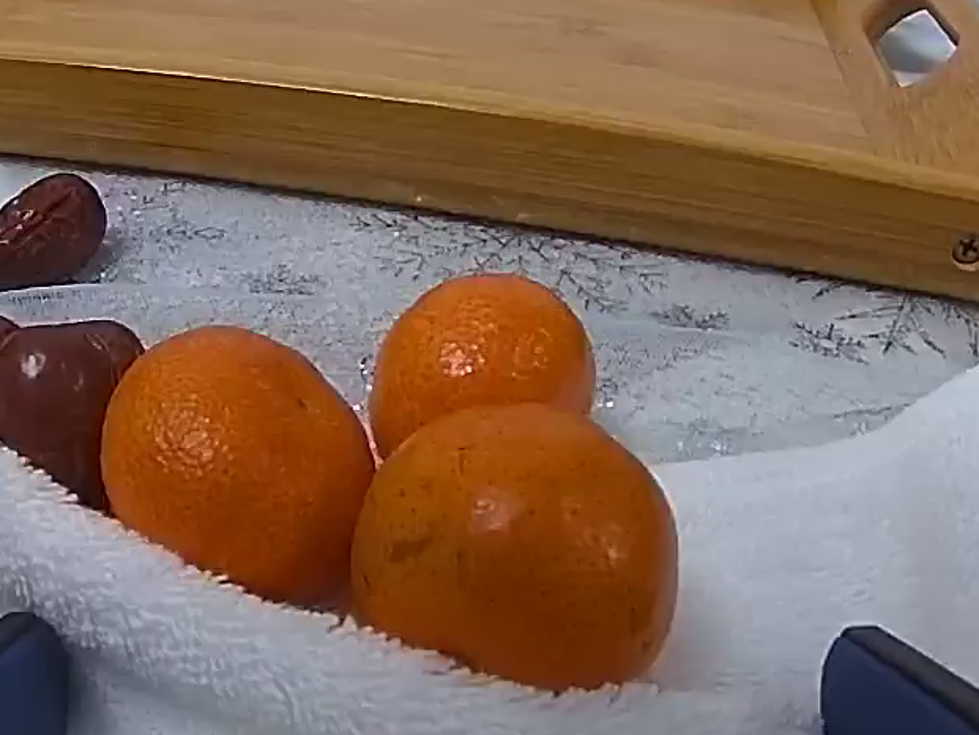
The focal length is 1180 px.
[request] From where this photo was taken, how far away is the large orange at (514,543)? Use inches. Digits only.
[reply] 5.3
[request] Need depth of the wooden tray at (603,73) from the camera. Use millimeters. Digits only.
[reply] 321
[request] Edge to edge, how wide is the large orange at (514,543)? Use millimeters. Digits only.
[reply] 39
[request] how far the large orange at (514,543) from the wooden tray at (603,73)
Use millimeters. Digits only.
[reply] 215
